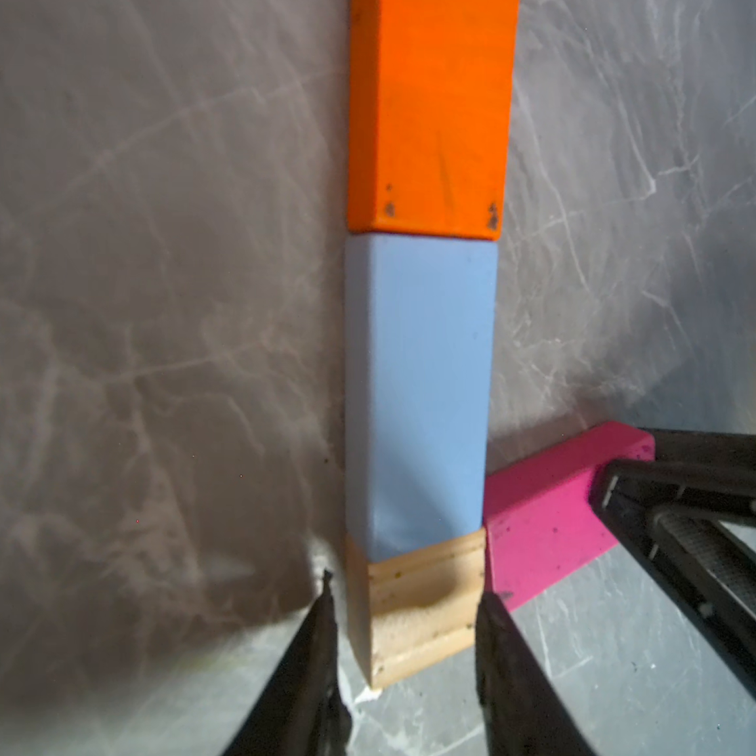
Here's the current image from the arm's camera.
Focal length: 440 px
The off-center distance of the orange block near 430,31 from the gripper centerline is 4mm right.
The gripper's remaining advance to be level with the orange block near 430,31 is 29mm.
Counting only the direction the gripper points, the light blue block near 417,283 is ahead of the jaw tips by 18mm.
The in-plane displacement between the gripper axis and the light blue block near 417,283 amounts to 1mm right and 64mm up.
